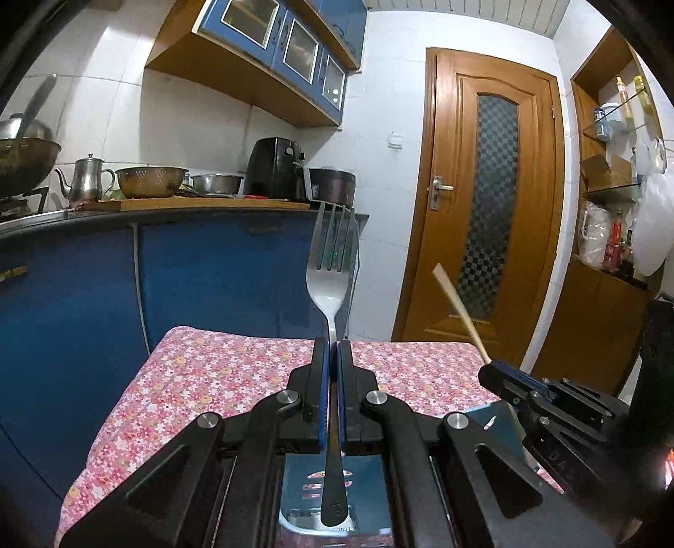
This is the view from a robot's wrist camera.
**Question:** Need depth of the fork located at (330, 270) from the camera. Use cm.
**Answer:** Estimated at 14.9 cm.

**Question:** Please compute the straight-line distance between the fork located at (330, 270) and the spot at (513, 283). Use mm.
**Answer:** About 1431 mm.

